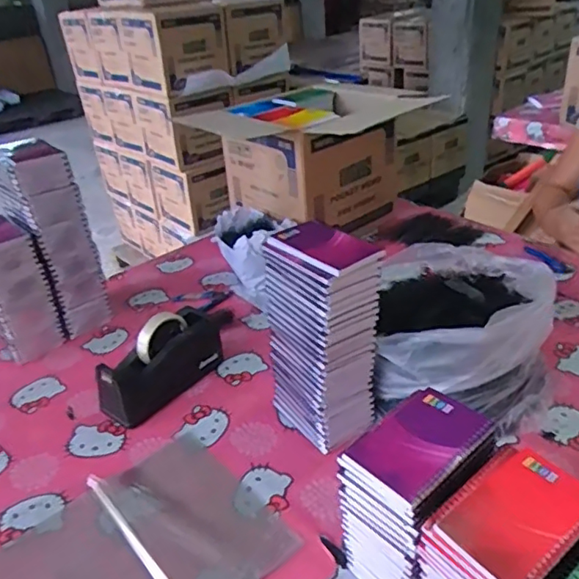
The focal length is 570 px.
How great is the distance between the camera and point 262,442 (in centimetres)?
82.5

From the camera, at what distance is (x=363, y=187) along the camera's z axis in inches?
53.21

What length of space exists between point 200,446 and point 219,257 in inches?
21.79

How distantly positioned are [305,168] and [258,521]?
2.398 feet

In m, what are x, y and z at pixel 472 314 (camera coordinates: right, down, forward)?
(0.266, 0.036, 0.817)

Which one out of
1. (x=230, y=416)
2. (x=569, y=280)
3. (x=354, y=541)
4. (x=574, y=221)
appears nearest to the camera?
(x=354, y=541)

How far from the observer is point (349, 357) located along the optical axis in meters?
0.74

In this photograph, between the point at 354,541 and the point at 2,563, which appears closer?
the point at 354,541

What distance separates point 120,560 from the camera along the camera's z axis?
67.0 centimetres

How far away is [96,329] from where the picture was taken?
1117 mm

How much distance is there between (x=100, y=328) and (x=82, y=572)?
533 millimetres

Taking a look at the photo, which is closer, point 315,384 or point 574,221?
point 315,384

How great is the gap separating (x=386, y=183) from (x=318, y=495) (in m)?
0.90

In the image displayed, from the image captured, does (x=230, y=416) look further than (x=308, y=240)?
Yes

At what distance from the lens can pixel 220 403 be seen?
0.90 m

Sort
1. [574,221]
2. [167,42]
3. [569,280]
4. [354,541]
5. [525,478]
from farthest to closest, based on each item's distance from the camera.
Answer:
[167,42], [569,280], [574,221], [354,541], [525,478]

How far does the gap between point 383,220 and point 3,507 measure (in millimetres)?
1021

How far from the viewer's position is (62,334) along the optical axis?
1101mm

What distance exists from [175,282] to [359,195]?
0.48 meters

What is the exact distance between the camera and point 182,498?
2.443 feet

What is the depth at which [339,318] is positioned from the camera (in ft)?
2.27

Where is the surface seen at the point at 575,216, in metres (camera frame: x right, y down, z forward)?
(0.509, -0.129, 0.998)

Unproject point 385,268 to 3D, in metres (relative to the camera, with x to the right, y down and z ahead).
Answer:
(0.170, -0.036, 0.998)
